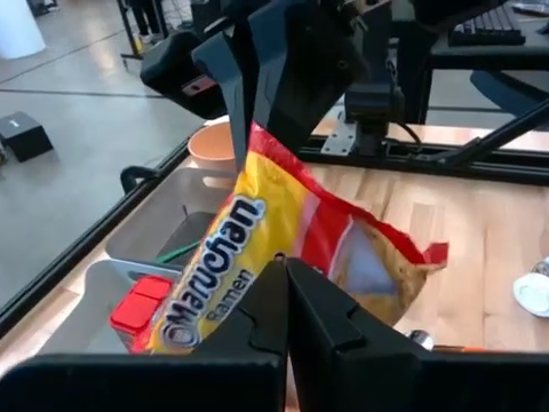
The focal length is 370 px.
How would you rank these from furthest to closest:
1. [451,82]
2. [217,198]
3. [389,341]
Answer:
1. [451,82]
2. [217,198]
3. [389,341]

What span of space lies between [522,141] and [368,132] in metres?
0.270

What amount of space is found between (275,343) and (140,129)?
338.2 cm

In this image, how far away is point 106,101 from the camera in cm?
380.8

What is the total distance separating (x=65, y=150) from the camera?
2.985 metres

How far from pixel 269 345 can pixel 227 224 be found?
0.086 meters

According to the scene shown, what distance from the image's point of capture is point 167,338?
0.437ft

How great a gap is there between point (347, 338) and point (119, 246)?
462 mm

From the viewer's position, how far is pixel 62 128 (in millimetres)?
3360

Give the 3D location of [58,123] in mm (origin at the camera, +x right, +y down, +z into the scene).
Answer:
(-2108, -811, 3468)

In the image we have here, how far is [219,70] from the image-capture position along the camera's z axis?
0.183 metres

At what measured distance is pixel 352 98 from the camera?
0.608m

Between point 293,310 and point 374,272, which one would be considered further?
point 374,272

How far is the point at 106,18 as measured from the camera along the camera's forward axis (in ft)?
18.389

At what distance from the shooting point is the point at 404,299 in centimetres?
14.7

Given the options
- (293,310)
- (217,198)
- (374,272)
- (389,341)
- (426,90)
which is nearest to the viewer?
(389,341)

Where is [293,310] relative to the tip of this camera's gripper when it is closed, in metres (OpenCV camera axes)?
(0.002, 0.004, -0.023)

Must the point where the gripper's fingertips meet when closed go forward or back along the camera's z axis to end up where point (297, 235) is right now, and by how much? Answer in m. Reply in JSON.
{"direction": "forward", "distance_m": 0.036}

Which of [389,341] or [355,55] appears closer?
[389,341]

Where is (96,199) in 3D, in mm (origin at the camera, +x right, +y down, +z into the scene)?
(-1174, -41, 2362)

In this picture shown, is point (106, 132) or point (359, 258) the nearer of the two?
point (359, 258)

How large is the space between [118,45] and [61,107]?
1.935 metres

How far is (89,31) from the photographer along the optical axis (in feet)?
17.997

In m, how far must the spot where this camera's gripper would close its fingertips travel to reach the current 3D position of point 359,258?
0.046

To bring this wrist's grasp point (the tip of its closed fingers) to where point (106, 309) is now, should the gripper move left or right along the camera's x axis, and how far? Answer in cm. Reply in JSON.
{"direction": "left", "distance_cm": 21.2}

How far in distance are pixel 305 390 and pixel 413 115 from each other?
112.1cm

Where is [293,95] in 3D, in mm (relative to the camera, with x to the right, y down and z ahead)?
(8, -50, 168)
